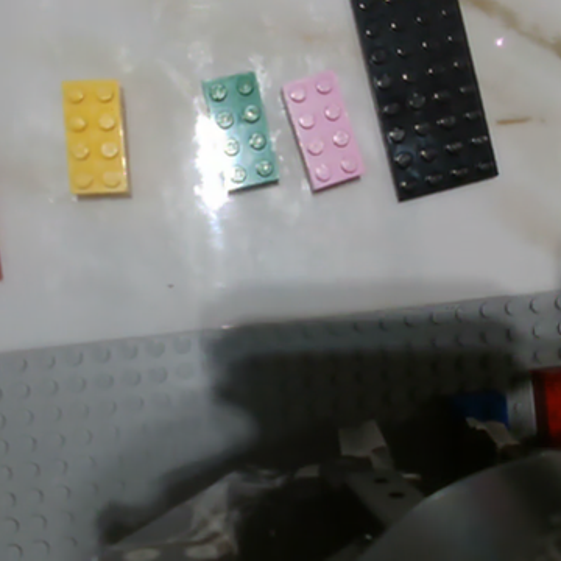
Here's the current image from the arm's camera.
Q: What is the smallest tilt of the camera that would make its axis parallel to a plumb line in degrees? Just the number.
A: 4
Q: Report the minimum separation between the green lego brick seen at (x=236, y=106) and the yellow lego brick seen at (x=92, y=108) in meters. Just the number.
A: 0.023
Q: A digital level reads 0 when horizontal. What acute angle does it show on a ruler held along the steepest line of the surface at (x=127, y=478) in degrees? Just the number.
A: 0
